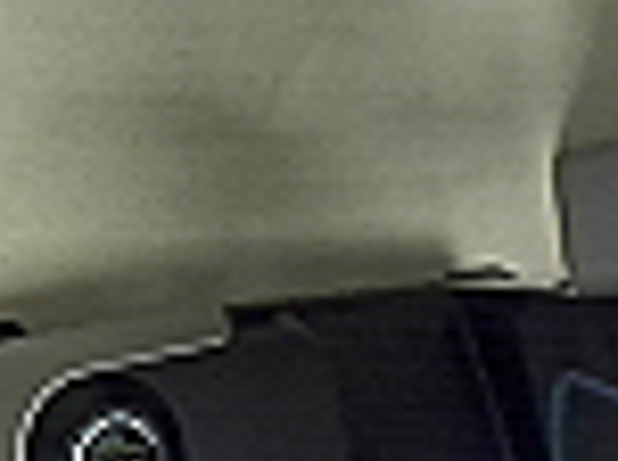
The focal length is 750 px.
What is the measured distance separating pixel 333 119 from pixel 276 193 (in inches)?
5.25

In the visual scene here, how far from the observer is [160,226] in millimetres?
772

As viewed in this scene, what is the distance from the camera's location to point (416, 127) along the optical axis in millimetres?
1020

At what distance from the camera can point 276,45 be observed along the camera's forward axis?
89.8 centimetres

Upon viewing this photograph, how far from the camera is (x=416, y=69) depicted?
3.382 feet

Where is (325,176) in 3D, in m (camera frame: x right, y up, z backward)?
(0.017, 0.064, -0.919)

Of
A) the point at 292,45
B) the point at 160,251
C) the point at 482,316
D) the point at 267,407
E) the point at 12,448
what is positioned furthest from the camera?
the point at 292,45

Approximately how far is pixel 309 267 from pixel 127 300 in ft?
0.77

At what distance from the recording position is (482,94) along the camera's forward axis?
110.2 centimetres

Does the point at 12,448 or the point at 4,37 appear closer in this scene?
the point at 12,448

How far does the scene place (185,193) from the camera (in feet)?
2.61

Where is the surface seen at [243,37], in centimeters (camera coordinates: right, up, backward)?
(-7.8, 22.4, -87.2)

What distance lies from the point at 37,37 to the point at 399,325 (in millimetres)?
447

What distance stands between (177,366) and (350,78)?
0.58 metres

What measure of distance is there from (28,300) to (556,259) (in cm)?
78.4

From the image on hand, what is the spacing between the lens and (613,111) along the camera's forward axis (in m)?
1.28

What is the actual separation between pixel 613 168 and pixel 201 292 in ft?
2.01

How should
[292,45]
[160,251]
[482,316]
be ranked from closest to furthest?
[482,316] < [160,251] < [292,45]

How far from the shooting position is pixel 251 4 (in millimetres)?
885

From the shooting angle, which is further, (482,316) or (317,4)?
(317,4)

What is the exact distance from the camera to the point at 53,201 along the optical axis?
0.70 metres

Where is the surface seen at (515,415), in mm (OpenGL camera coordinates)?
(163, -151, -644)
